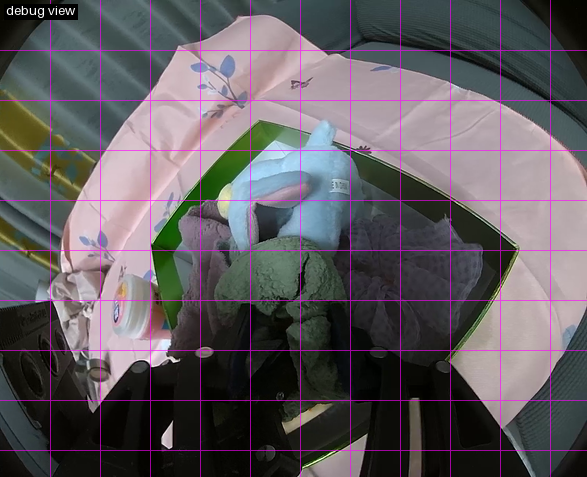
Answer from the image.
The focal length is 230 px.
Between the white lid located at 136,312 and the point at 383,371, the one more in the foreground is the point at 383,371.
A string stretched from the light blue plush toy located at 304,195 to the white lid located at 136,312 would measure 17.6 cm.
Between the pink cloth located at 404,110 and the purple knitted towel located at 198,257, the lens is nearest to the purple knitted towel.
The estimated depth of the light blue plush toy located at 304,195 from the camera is 10.7 cm.
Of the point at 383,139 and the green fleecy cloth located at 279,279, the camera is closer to the green fleecy cloth located at 279,279.
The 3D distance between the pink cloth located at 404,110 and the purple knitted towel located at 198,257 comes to 30.8 cm.
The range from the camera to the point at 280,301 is 10.8 cm.
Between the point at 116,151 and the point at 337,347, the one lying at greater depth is the point at 116,151.
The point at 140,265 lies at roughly 39.7 cm from the camera.
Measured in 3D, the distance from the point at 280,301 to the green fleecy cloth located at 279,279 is 1.1 cm.
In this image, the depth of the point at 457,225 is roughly 10.7 cm.
